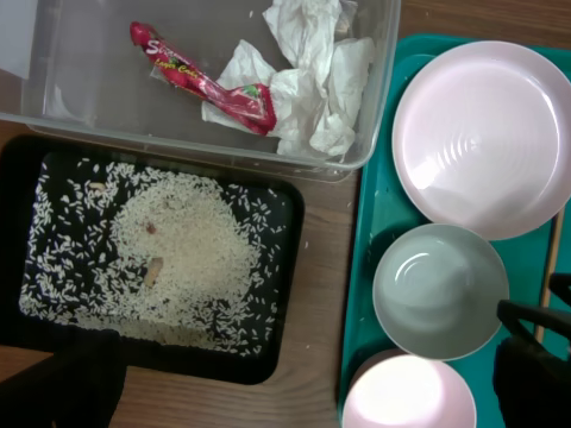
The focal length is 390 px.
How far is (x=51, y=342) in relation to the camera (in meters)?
0.384

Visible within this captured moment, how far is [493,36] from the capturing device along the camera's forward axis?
36.7cm

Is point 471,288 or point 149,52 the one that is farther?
point 471,288

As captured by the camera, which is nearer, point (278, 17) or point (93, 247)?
point (278, 17)

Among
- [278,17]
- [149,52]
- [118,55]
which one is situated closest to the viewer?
[149,52]

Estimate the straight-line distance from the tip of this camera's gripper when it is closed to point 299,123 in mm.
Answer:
272

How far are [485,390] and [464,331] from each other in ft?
0.278

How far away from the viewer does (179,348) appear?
1.261ft

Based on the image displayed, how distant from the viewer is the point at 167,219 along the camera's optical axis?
15.02 inches

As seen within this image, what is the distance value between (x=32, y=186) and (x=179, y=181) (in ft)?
0.462

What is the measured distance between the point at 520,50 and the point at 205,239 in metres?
0.346

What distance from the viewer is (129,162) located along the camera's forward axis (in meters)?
0.383

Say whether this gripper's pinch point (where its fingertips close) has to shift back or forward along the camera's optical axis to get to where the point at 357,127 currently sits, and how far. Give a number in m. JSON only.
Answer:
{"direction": "forward", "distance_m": 0.233}

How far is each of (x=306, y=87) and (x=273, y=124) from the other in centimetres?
4.4

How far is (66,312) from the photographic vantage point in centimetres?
38.7

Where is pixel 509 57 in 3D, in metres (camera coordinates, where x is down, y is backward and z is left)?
(-0.147, -0.347, -0.210)

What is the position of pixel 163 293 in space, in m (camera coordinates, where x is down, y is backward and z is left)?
(0.077, -0.384, 0.118)

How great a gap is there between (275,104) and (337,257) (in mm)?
157

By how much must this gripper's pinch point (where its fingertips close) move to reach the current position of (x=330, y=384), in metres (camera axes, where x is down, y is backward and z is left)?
(0.136, -0.287, -0.039)

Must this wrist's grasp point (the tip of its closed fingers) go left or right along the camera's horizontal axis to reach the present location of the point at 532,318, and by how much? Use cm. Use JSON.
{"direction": "right", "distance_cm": 16.1}

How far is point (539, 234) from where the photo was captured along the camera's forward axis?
36.8 centimetres

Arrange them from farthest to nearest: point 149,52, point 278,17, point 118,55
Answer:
point 118,55 → point 278,17 → point 149,52

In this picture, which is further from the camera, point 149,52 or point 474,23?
point 474,23

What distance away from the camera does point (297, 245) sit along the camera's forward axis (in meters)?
0.380

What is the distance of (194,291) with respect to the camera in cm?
38.3

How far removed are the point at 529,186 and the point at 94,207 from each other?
425mm

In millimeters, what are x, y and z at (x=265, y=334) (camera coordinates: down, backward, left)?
(119, -382, 19)
